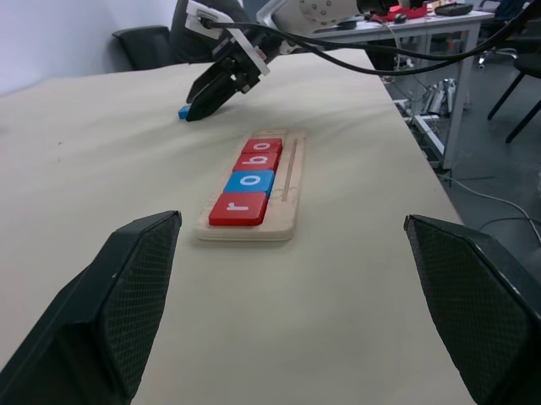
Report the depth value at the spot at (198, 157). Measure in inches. About 12.7 in from the camera.
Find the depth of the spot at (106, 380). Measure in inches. The camera is 2.5 in from the spot at (106, 380).
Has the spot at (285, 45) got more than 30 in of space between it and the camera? no
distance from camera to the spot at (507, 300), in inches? Looks like 2.4 in.
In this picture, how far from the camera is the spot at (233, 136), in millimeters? Somewhere near 358 mm.
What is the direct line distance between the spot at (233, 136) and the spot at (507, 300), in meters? Just about 0.322 m.
